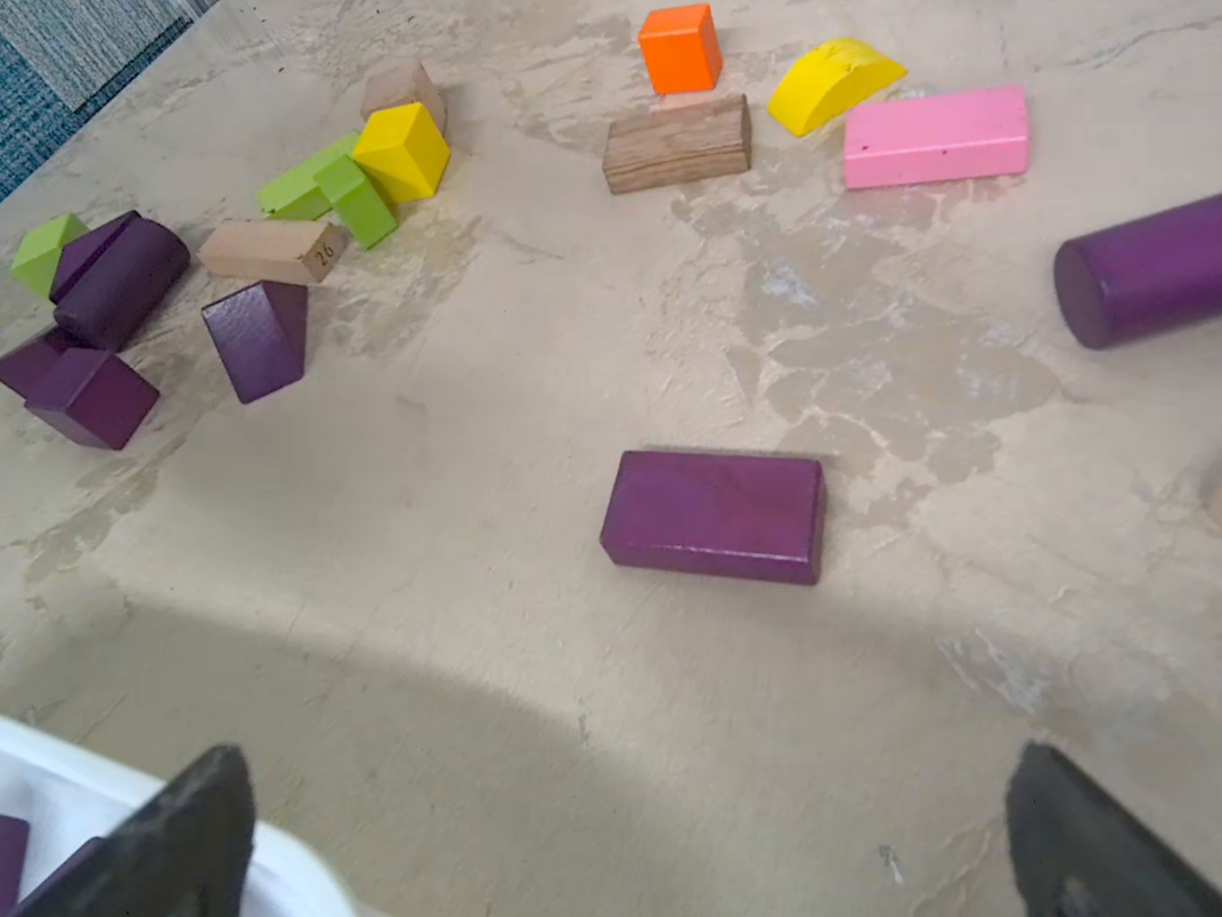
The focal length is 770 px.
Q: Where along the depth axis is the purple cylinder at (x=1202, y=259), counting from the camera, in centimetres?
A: approx. 19.9 cm
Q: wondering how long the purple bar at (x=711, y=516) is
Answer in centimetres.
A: approx. 6.1 cm
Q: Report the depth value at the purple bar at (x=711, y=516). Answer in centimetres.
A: approx. 21.1 cm
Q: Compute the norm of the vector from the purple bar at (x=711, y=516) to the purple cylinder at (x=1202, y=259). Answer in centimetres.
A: approx. 14.1 cm
